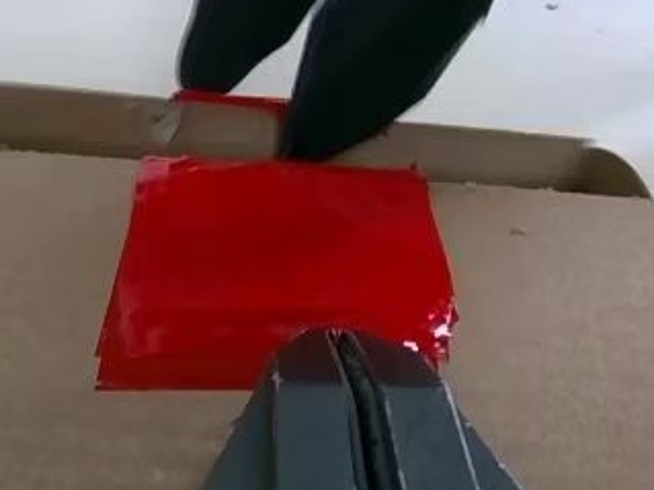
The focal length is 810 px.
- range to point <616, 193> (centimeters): 17.6
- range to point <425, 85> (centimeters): 15.3
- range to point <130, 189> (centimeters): 12.7
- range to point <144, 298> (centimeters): 11.0
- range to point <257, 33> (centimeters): 20.4
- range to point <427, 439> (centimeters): 7.0
